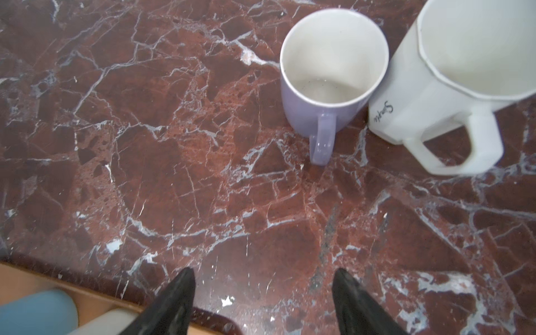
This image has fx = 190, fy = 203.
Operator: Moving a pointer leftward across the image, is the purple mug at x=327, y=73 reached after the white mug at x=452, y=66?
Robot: yes
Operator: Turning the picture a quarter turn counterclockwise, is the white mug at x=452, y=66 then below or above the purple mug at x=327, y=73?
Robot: above
